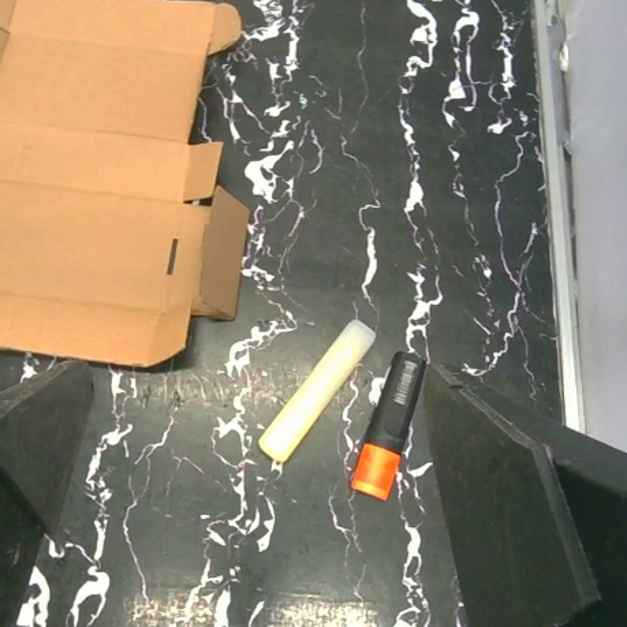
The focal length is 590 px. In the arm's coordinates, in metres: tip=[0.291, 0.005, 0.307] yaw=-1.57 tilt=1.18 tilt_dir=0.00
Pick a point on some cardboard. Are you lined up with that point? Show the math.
Cardboard: pixel (51, 238)
Where the gripper would land if lowered straight down: (262, 449)
Gap right in the picture ≈ -0.166 m
Gap up in the picture ≈ 0.162 m
Picture right, in the arm's axes = (cos(yaw), sin(yaw)) = (cos(-1.57), sin(-1.57)) = (0.001, -1.000)
Picture up, in the arm's axes = (-sin(yaw), cos(yaw)) = (1.000, 0.001)
Move = gap right · picture right + gap up · picture up = -0.166 · (0.001, -1.000) + 0.162 · (1.000, 0.001) = (0.162, 0.166) m
New position = tip + move = (0.291, 0.005) + (0.162, 0.166) = (0.453, 0.171) m
Length of the move = √(0.162² + 0.166²) = 0.232 m
Lined up (within 0.02 m)? 0.232 ≥ 0.02, so no
